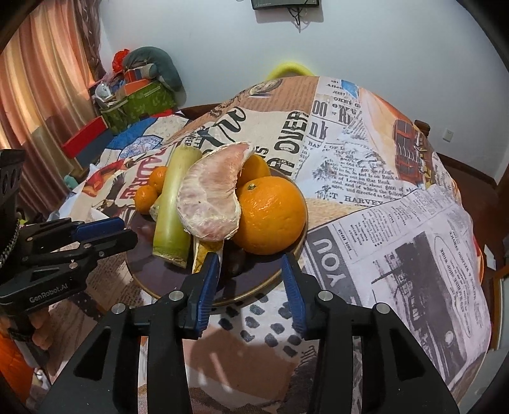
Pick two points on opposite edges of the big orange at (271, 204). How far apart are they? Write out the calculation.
True size ≈ 6.1 cm
Endpoints: (266, 254), (275, 176)
Apparent size = √((275 - 266)² + (254 - 176)²) = 79 px
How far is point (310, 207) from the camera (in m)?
0.198
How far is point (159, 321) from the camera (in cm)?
6.1
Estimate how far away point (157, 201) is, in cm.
19.4
